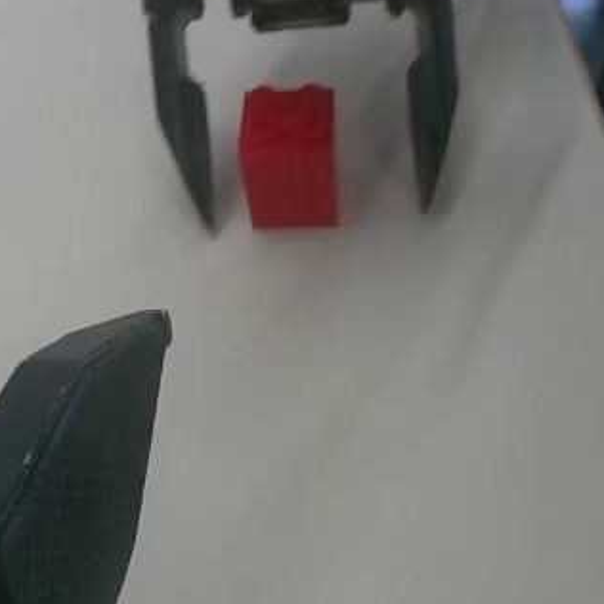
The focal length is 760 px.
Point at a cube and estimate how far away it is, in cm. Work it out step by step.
Location: (291, 155)
Opposite edges: (286, 89), (291, 228)
Size in the image = √((291 − 286)² + (228 − 89)²) = 139 px
Real size ≈ 4.6 cm
Distance = focal length × real size / size in the image = 760 × 4.6 / 139 = 25.2 cm
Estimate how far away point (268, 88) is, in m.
0.247
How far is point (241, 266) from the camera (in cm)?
25.2
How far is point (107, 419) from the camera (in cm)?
7.7
